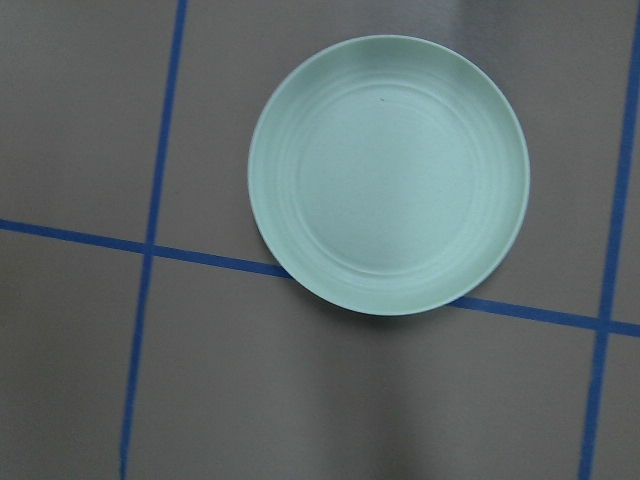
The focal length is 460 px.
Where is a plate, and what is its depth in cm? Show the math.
Position in the image: (390, 159)
Edges: (248, 175), (528, 175)
Apparent span = 528 - 248 = 280 px
Physical span ≈ 23.7 cm
Distance from the camera = focal length × physical span / apparent span = 460 × 23.7 / 280 = 38.9 cm
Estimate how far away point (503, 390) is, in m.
0.40
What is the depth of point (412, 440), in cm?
41.2
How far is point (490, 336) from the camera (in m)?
0.40
